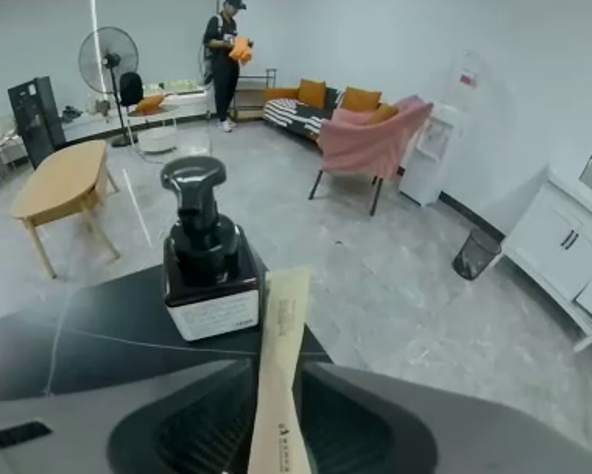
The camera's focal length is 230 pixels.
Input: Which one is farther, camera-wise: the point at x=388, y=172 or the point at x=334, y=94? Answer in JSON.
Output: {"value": "point at x=334, y=94"}
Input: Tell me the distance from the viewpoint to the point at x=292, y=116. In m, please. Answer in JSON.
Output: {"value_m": 2.76}
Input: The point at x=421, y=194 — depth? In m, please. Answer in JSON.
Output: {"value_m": 2.04}
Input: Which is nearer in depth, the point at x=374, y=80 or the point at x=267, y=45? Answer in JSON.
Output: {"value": "point at x=374, y=80"}
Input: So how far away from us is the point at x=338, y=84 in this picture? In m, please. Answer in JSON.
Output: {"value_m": 2.84}
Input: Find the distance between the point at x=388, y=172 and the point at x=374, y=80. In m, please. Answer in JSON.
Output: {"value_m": 1.52}
